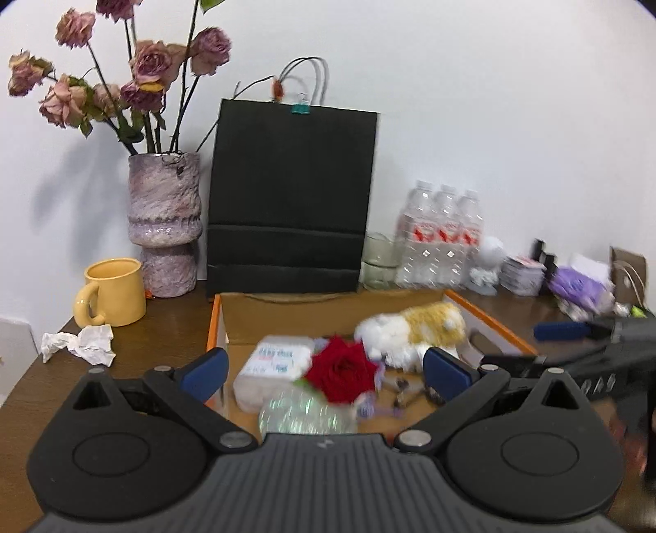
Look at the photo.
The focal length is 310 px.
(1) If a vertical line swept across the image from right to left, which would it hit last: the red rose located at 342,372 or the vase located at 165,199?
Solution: the vase
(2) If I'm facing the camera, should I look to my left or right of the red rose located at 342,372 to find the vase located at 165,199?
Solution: right
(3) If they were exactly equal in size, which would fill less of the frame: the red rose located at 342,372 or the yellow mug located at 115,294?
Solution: the yellow mug
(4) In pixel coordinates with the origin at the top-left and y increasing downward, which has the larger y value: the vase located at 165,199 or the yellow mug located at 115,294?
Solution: the yellow mug
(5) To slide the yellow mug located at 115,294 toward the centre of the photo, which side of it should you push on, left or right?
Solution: left
